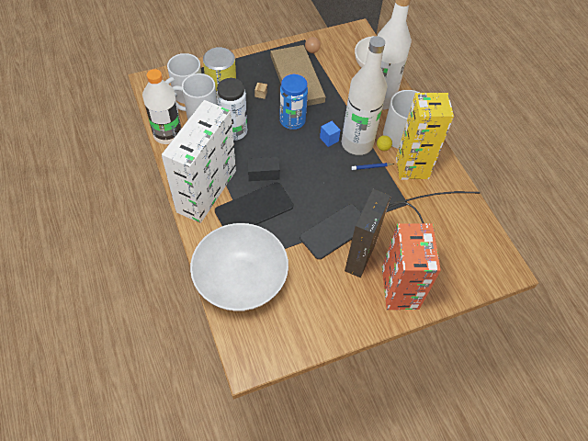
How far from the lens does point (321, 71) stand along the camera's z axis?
148.8 centimetres

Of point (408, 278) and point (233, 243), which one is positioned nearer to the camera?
point (408, 278)

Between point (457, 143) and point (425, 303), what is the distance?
1322 mm

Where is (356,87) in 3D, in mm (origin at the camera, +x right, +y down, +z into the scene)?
(127, -272, 1194)

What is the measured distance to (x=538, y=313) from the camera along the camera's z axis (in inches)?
77.11

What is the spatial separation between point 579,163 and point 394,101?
1317mm

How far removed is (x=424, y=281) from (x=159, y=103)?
0.661m

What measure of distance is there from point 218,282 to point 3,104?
1.685m

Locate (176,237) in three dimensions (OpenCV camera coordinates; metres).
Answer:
(-0.415, 0.060, 2.064)

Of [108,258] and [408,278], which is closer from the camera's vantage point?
[408,278]

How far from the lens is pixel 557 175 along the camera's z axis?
226.8cm

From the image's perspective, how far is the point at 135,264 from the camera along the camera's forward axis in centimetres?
200.4

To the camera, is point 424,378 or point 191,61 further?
point 424,378

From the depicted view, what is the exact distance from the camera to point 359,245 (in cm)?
108.7

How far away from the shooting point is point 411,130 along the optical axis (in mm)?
1208

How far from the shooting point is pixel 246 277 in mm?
1172

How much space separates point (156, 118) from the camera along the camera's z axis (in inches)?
50.29
